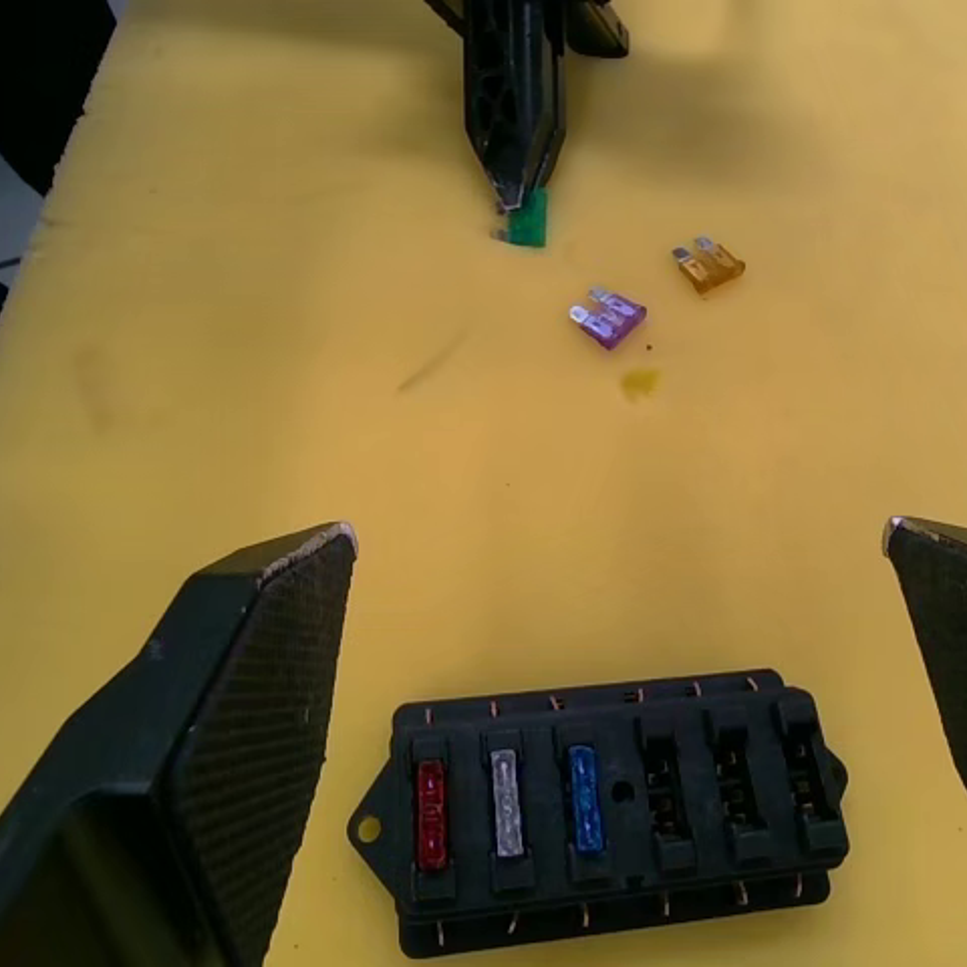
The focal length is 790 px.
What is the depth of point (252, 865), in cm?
7.0
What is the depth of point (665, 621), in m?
0.198
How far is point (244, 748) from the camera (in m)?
0.068
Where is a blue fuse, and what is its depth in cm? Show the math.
Location: (583, 798)
Edge pixels: (581, 745), (590, 856)
Apparent size = sqrt((590 - 581)**2 + (856 - 745)**2) = 111 px
Physical size ~ 2.0 cm
Distance = focal length * physical size / apparent size = 790 * 2.0 / 111 = 14.2 cm
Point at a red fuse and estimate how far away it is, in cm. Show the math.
Location: (432, 816)
Edge pixels: (432, 760), (432, 871)
Apparent size = 871 - 760 = 111 px
Physical size ~ 2.0 cm
Distance = focal length * physical size / apparent size = 790 * 2.0 / 111 = 14.2 cm
